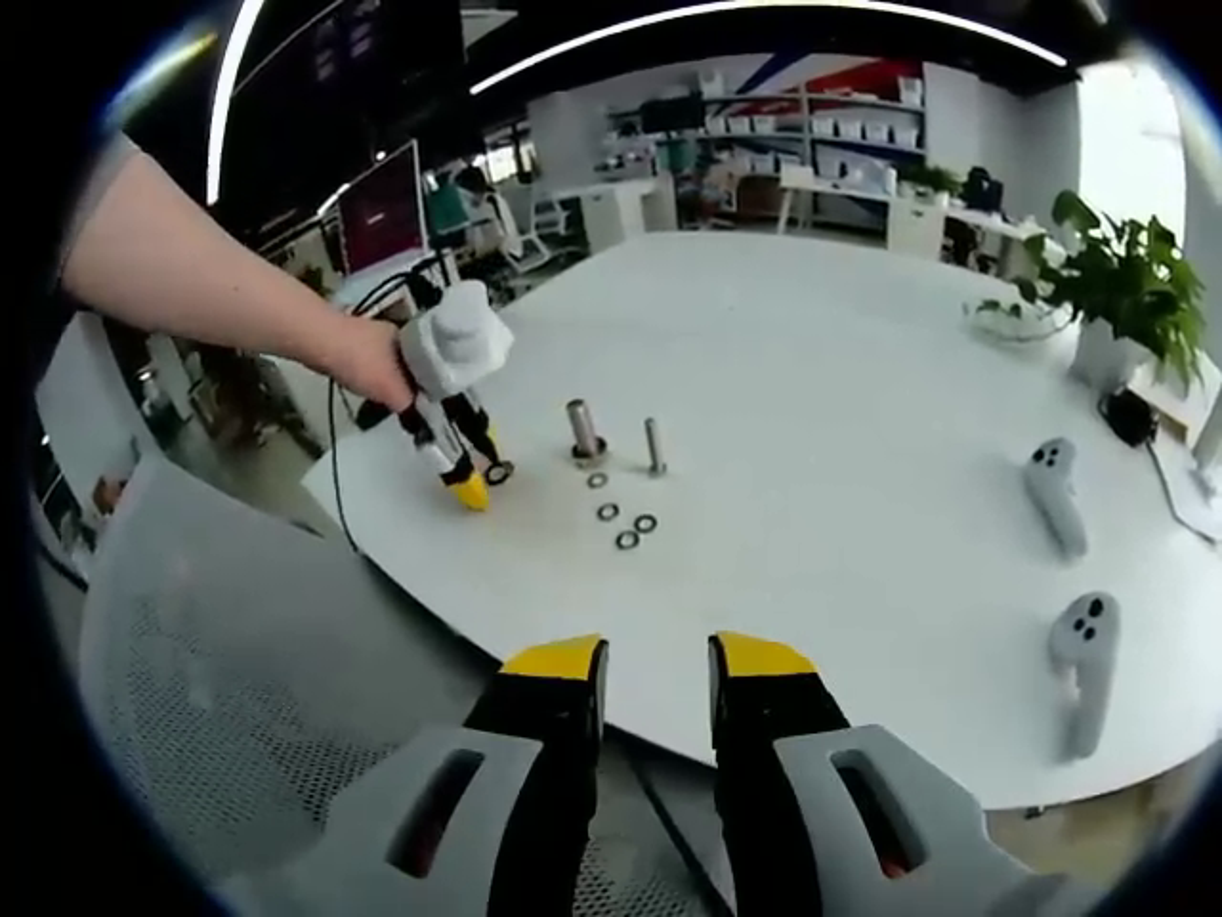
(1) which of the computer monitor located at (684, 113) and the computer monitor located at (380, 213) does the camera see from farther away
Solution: computer monitor located at (684, 113)
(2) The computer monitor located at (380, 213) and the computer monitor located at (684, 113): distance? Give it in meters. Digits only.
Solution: 3.617
